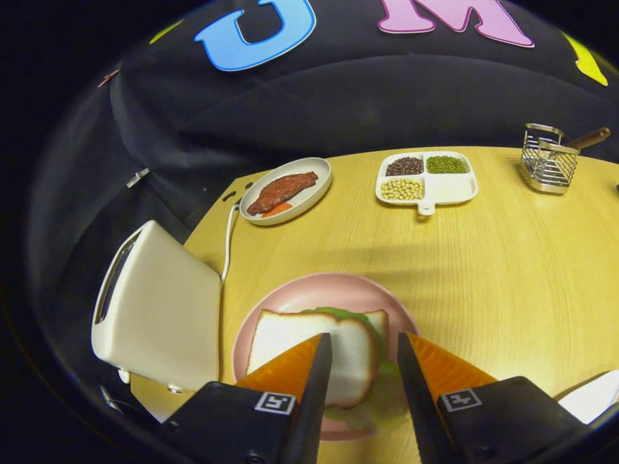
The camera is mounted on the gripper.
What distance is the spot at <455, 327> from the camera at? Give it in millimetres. about 166mm
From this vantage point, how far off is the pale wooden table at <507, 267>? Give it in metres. about 0.175m
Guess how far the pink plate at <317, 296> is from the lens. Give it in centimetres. about 24.3cm
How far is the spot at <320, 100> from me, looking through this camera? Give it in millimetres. about 434mm
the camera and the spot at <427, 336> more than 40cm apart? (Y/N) N
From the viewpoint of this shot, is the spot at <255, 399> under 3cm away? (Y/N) N
